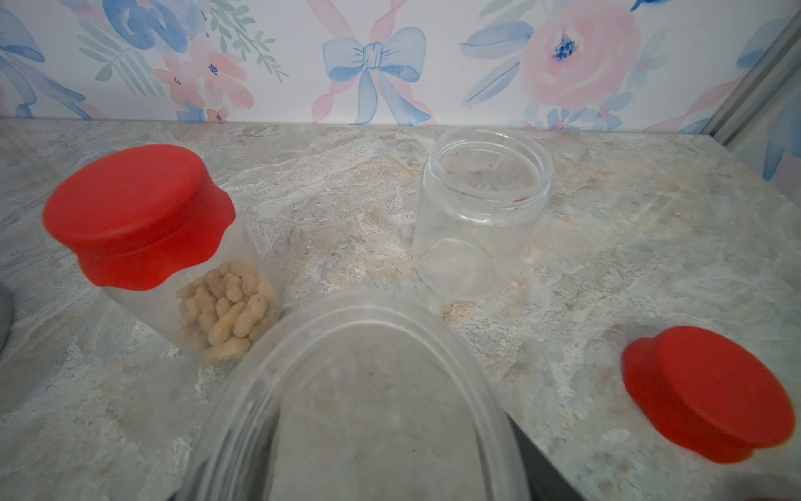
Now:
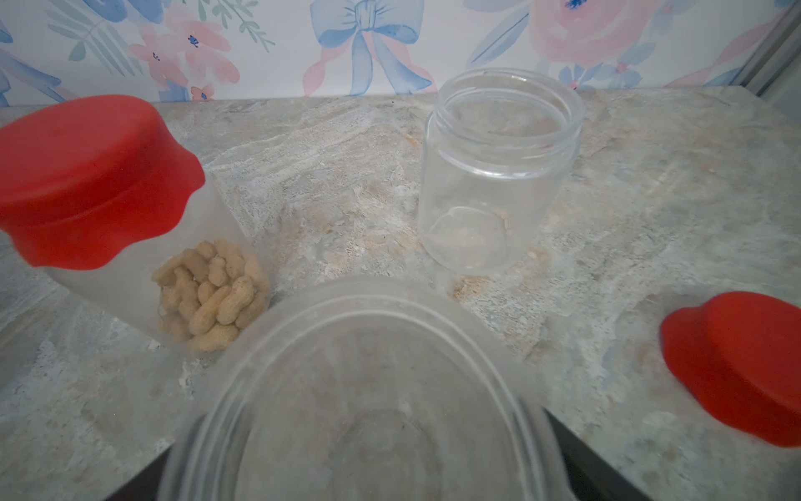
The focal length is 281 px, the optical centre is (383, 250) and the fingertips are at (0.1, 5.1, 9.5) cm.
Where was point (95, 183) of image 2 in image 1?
[157, 224]
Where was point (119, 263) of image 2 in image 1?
[166, 285]
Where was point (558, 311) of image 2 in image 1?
[535, 336]
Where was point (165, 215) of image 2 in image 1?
[205, 247]
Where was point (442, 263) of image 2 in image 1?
[433, 288]
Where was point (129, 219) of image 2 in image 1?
[178, 251]
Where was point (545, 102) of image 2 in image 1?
[524, 157]
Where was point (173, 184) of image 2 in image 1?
[213, 222]
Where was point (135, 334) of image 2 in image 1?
[155, 341]
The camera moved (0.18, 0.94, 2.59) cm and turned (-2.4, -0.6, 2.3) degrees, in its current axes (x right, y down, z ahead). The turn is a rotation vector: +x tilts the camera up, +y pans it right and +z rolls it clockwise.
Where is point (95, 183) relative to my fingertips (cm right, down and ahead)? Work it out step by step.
Match in image 1: (157, 224)
Lens distortion: small
Without the rotation = (157, 224) rotated by (2.4, 0.6, -2.3) degrees = (160, 221)
Shift in x = 160 - 95 = 65 px
Pixels from centre = 160 - 383 = -223 px
Depth = (focal length * move right - pixels from centre * move ahead) / shift = (281 * 0.18 - (-223) * 2.59) / 65 = (50.58 - (-577.57)) / 65 = 628.15 / 65 = 9.7 cm
Right of the camera = (x - centre x) * depth / focal length = (95 - 383) * 9.7 / 281 = -9.9 cm
Down from the camera = (y - centre y) * depth / focal length = (183 - 250) * 9.7 / 281 = -2.3 cm
From the fingertips = (right, down, depth) - fingertips = (-9.9, -2.3, 9.7) - (0.1, 5.1, 9.5) = (-10.0, -7.4, 0.2) cm
Between the fingers? no
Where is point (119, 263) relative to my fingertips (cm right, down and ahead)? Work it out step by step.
Match in image 1: (166, 285)
Lens distortion: small
Without the rotation = (166, 285) rotated by (2.4, 0.6, -2.3) degrees = (173, 281)
Shift in x = 173 - 119 = 54 px
Pixels from centre = 173 - 383 = -210 px
Depth = (focal length * move right - pixels from centre * move ahead) / shift = (281 * 0.18 - (-210) * 2.59) / 54 = (50.58 - (-543.9)) / 54 = 594.48 / 54 = 11.0 cm
Right of the camera = (x - centre x) * depth / focal length = (119 - 383) * 11.0 / 281 = -10.3 cm
Down from the camera = (y - centre y) * depth / focal length = (263 - 250) * 11.0 / 281 = 0.5 cm
From the fingertips = (right, down, depth) - fingertips = (-10.3, 0.5, 11.0) - (0.1, 5.1, 9.5) = (-10.4, -4.6, 1.5) cm
Between the fingers? no
